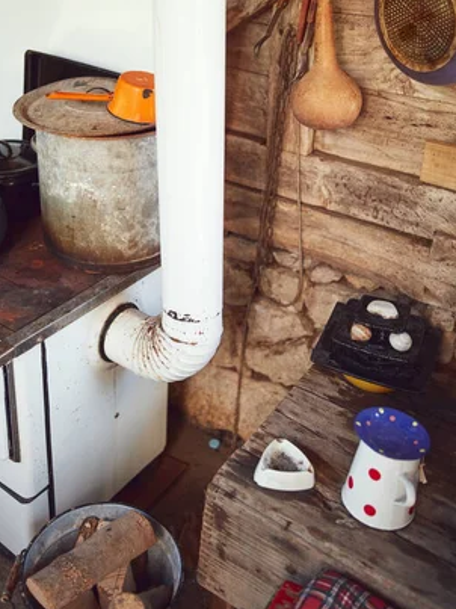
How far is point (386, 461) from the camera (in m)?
1.623
